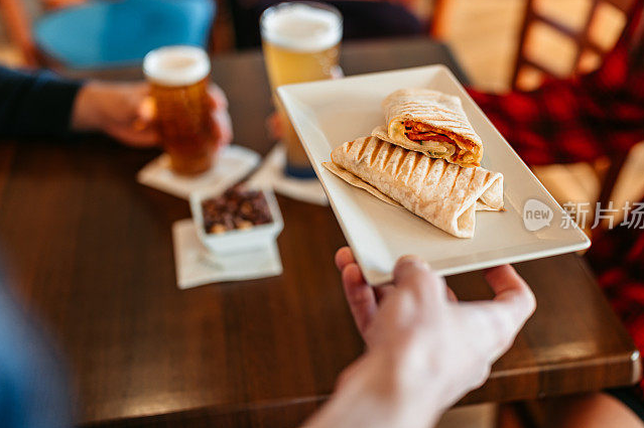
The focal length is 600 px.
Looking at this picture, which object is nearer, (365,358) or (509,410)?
(365,358)

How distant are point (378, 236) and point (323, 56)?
0.44 meters

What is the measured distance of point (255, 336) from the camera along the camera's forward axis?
724 mm

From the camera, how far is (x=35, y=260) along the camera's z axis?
829 mm

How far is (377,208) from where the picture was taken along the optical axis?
54 centimetres

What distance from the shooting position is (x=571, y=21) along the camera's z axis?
3.45 meters

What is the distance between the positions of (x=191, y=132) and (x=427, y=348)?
621 millimetres

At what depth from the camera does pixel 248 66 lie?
128cm

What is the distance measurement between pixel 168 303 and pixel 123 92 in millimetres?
451

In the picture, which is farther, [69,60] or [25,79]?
[69,60]

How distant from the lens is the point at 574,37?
143 cm

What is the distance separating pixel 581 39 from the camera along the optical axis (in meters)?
1.40

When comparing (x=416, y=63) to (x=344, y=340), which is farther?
(x=416, y=63)

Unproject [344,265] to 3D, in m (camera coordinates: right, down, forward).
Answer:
(0.02, 0.05, 0.61)

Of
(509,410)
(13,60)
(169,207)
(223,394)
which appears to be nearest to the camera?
(223,394)

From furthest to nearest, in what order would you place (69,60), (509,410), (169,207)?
(69,60) → (509,410) → (169,207)

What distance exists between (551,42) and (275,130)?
264cm

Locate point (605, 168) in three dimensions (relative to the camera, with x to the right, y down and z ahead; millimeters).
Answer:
(649, -104, 1361)

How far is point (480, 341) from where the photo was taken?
493 millimetres

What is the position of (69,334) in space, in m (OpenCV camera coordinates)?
(-0.30, 0.14, 0.73)

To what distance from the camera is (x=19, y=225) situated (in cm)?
89

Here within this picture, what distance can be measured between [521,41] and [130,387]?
4.34ft

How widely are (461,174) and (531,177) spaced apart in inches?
2.4
